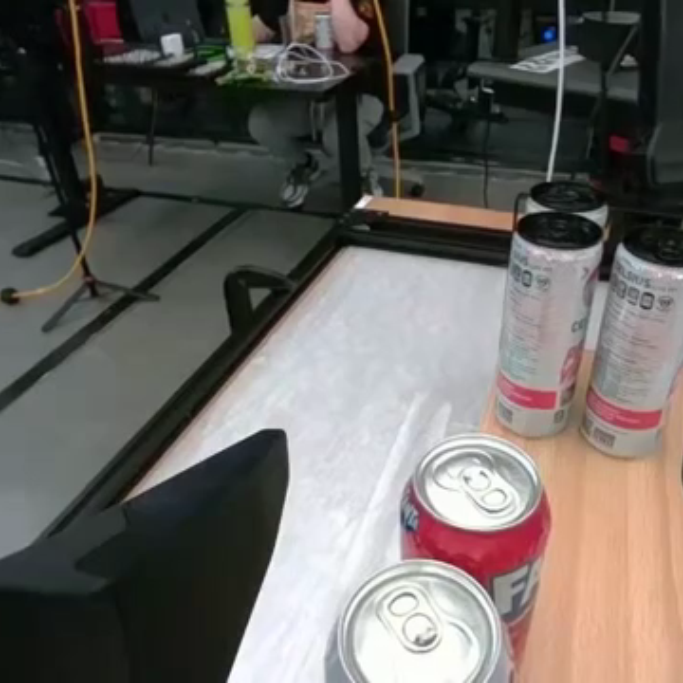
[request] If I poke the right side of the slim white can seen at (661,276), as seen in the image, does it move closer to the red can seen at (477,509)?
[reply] Yes.
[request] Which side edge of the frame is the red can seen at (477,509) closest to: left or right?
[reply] Right.
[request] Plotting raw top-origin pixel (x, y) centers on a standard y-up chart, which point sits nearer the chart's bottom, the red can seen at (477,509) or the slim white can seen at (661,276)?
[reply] The slim white can.
